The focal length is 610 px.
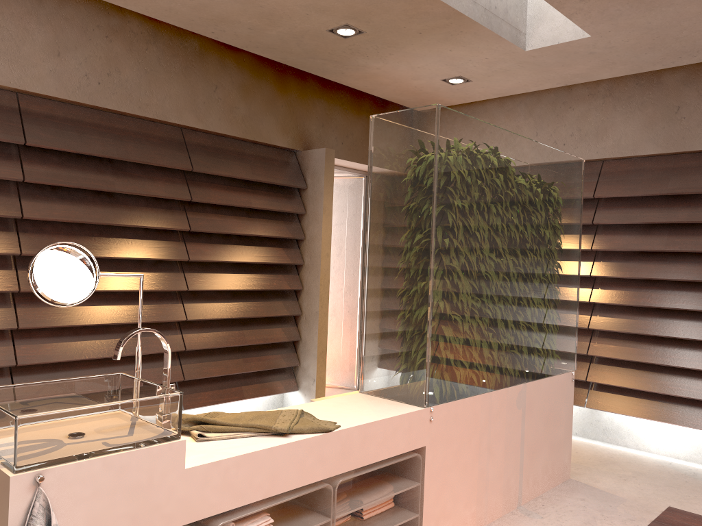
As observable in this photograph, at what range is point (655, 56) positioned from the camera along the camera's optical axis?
3.70 meters

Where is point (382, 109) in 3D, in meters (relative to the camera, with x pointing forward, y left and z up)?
(5.27, -0.28, 1.33)

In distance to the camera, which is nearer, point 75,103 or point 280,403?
point 75,103

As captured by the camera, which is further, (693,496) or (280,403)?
(280,403)

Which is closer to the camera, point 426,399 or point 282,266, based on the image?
point 426,399

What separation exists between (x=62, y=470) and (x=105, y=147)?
2466 mm

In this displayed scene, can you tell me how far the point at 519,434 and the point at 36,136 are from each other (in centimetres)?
289

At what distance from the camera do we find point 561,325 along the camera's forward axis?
10.8ft

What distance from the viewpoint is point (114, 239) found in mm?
3526

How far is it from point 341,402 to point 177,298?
1.80m

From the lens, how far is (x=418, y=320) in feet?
7.94

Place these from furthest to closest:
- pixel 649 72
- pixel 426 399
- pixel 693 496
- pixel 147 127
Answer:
1. pixel 649 72
2. pixel 147 127
3. pixel 693 496
4. pixel 426 399

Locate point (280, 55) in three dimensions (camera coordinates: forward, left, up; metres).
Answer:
(3.97, 0.46, 1.35)

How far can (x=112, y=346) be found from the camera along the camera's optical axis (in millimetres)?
3503

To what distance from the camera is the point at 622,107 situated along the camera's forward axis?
14.2 ft

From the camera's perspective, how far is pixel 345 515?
7.49 feet

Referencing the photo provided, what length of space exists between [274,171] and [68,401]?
113 inches

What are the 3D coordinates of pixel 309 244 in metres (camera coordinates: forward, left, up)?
(4.52, 0.31, 0.14)

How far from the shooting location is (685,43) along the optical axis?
11.4 feet

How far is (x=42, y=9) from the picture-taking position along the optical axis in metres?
3.22

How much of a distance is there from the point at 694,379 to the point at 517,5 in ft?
8.61

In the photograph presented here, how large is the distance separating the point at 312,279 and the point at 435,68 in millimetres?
1715

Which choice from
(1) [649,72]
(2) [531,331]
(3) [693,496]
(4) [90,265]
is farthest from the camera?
(1) [649,72]
